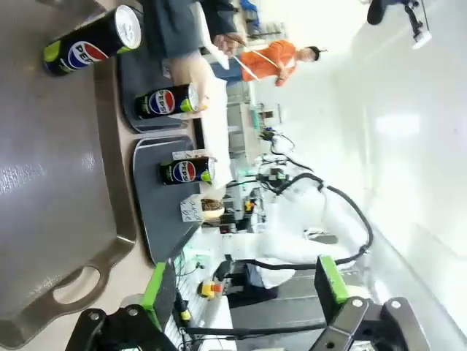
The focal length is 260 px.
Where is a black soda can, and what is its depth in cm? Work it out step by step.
Position in the image: (188, 170)
Opposite edges: (160, 172), (214, 168)
Size in pixels = sqrt((214 - 160)**2 + (172 - 168)**2) = 54 px
Real size ~ 11.9 cm
Depth = focal length * real size / size in pixels = 260 * 11.9 / 54 = 57.3 cm
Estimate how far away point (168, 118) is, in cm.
60.9
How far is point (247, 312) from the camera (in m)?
2.901
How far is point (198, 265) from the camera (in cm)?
113.7
